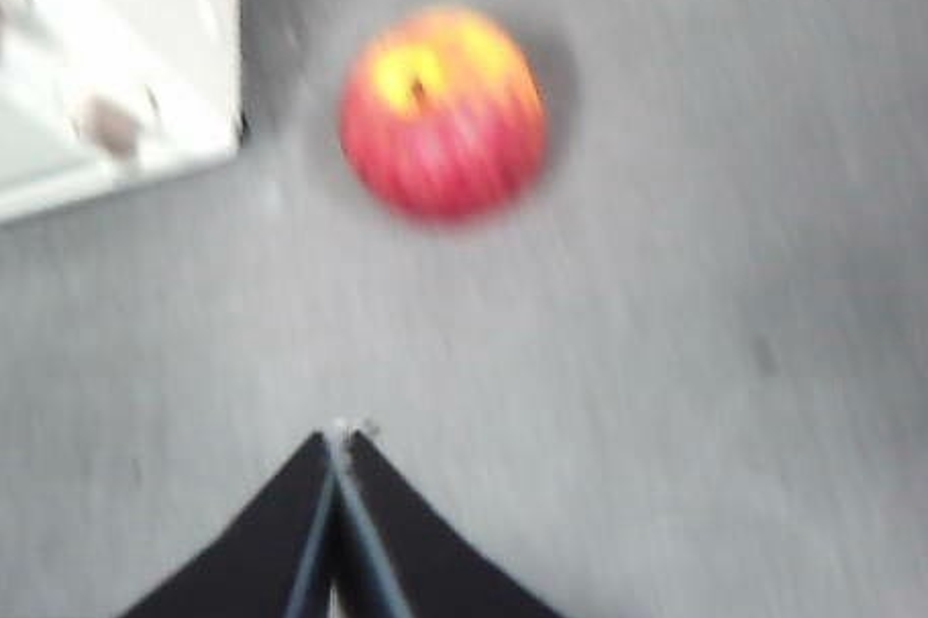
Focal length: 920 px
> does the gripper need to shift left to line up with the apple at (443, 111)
nope
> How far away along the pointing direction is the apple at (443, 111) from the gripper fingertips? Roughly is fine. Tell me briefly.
The along-axis distance from the fingertips to the apple at (443, 111) works out to 8 in.
